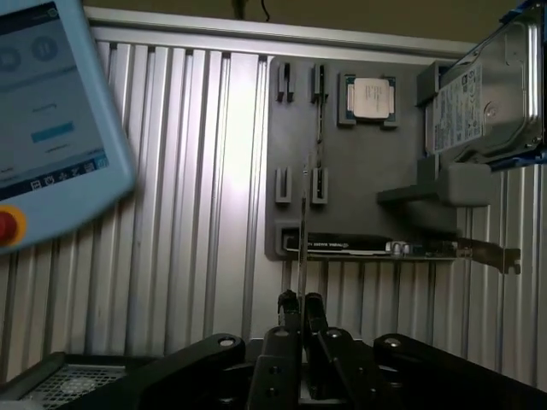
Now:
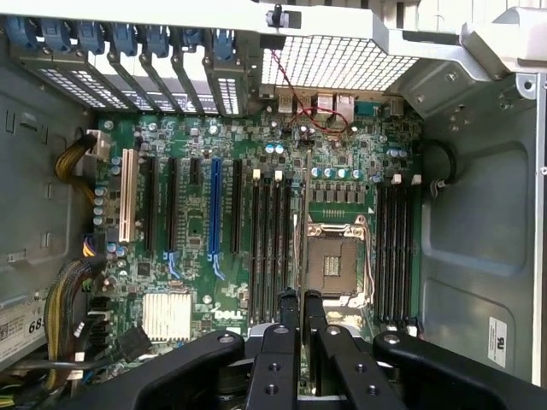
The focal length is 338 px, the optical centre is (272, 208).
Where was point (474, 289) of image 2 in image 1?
out of view
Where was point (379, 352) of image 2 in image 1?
on the gripper
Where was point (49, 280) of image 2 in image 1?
out of view
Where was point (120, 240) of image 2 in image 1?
out of view
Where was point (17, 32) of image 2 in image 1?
out of view
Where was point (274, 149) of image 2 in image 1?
out of view
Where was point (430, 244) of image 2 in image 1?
out of view
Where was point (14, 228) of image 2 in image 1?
out of view
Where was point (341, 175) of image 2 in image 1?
out of view
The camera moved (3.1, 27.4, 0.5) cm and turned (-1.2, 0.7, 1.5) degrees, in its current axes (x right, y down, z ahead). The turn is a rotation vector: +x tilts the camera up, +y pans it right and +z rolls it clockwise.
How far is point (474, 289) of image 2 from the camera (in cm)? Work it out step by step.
Same point in image 1: out of view, so can't triangulate
Estimated depth ≈ 25.7 cm
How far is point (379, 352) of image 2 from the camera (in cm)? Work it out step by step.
Same point in image 1: it moves with the camera, so can't triangulate
Estimated depth ≈ 10.1 cm
